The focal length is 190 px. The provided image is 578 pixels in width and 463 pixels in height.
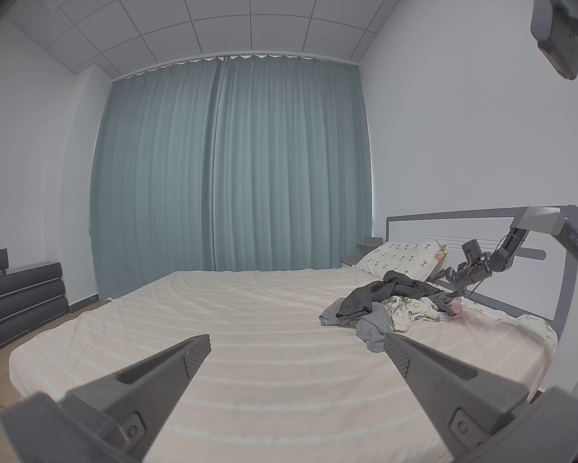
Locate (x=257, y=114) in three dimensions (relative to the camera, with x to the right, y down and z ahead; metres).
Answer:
(-0.342, -1.259, 1.808)

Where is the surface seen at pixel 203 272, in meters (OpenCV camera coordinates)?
(-0.748, 0.350, 1.505)

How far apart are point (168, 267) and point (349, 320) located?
1.847 m

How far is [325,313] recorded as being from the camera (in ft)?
2.256

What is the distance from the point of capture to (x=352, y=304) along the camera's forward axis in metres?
0.603

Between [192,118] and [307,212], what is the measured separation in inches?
63.54

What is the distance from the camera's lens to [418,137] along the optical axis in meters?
1.137

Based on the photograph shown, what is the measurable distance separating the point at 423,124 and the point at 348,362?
155.4cm

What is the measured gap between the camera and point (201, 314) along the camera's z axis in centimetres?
71.8

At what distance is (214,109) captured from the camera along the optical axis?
1.748 m

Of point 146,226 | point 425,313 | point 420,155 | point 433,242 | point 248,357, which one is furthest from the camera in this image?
point 146,226

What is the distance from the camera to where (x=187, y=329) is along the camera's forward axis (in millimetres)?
589

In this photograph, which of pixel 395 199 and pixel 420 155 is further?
pixel 395 199

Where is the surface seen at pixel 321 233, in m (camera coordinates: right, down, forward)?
(0.333, 0.023, 1.912)

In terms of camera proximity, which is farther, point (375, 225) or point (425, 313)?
point (375, 225)

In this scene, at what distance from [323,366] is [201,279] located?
114.6 centimetres

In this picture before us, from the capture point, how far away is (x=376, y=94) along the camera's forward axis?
5.386ft

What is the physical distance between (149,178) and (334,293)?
2.091m

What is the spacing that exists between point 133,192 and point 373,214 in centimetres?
264.5

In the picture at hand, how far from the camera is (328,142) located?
1906 millimetres

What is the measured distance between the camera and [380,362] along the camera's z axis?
0.393 m

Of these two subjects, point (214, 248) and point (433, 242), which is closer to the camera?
point (433, 242)

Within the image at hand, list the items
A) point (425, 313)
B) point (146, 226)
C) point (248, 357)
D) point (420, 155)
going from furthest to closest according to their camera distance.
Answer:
1. point (146, 226)
2. point (420, 155)
3. point (425, 313)
4. point (248, 357)
